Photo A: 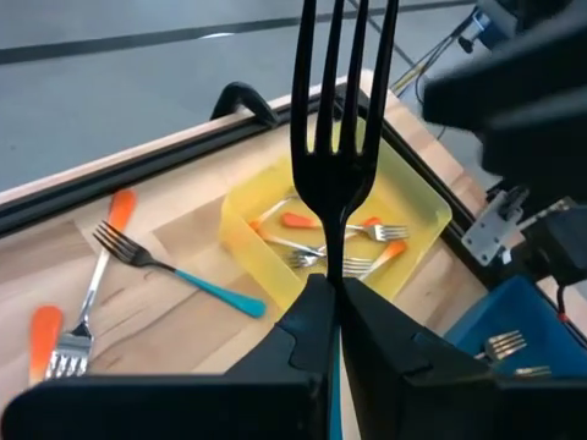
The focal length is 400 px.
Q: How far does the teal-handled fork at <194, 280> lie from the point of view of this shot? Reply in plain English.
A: The estimated depth of the teal-handled fork at <194, 280> from the camera is 15.0 inches.
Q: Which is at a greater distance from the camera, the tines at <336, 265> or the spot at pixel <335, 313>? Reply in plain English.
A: Seen from the camera, of the tines at <336, 265> and the spot at pixel <335, 313> the further one is the tines at <336, 265>.
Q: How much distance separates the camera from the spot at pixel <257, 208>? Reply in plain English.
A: In this image, the depth of the spot at pixel <257, 208> is roughly 17.9 inches.
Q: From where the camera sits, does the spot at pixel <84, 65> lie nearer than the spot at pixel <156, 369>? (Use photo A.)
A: No.
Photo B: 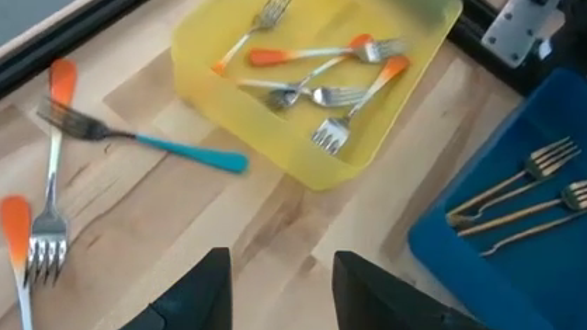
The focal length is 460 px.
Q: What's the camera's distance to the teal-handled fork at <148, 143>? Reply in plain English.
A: The depth of the teal-handled fork at <148, 143> is 14.7 inches.
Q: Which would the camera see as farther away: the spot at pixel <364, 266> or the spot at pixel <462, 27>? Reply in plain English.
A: Depth comparison of the spot at pixel <364, 266> and the spot at pixel <462, 27>: the farther is the spot at pixel <462, 27>.
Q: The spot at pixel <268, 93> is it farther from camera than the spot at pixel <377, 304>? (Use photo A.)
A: Yes.
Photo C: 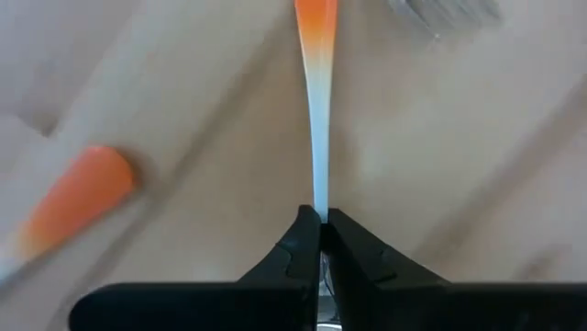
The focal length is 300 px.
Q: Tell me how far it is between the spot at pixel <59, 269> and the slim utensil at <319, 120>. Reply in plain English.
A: A straight line from the spot at pixel <59, 269> to the slim utensil at <319, 120> would be 4.4 inches long.
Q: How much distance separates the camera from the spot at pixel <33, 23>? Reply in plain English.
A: Along the camera's viewing axis, the spot at pixel <33, 23> is 3.6 inches out.
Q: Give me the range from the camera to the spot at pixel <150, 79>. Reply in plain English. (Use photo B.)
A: The estimated depth of the spot at pixel <150, 79> from the camera is 15.8 inches.
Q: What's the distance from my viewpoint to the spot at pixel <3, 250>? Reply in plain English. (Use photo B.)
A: From the lens, the spot at pixel <3, 250> is about 11.8 inches away.
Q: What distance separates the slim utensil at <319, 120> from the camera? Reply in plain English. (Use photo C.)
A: Seen from the camera, the slim utensil at <319, 120> lies at a depth of 4.1 inches.
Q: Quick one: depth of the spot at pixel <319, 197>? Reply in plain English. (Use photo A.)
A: The camera sees the spot at pixel <319, 197> at a depth of 4.1 inches.
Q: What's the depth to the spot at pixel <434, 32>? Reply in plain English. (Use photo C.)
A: Seen from the camera, the spot at pixel <434, 32> lies at a depth of 3.9 inches.
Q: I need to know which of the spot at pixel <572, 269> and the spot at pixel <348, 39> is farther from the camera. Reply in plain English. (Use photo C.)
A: Between the spot at pixel <572, 269> and the spot at pixel <348, 39>, the more distant from the lens is the spot at pixel <572, 269>.
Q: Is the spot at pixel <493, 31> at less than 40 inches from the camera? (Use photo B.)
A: Yes.
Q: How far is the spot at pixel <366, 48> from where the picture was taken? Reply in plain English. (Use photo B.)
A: The depth of the spot at pixel <366, 48> is 19.2 inches.
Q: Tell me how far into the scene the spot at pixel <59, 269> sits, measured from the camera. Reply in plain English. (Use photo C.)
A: The distance from the camera to the spot at pixel <59, 269> is 4.4 inches.
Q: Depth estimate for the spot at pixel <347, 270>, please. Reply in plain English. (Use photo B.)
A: The spot at pixel <347, 270> lies at roughly 3.7 inches from the camera.
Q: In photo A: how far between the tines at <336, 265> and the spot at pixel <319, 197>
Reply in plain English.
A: A straight line from the tines at <336, 265> to the spot at pixel <319, 197> would be 0.7 inches long.
